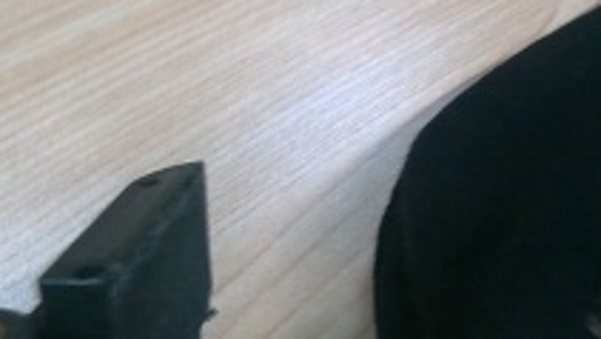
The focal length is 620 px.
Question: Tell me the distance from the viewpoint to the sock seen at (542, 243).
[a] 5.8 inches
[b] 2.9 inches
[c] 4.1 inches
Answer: [a]

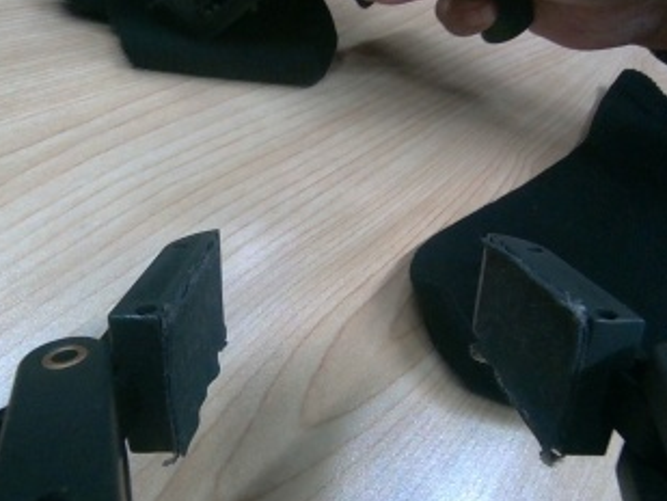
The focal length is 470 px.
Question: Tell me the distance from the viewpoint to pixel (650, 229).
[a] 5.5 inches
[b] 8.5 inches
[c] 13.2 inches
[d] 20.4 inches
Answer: [b]

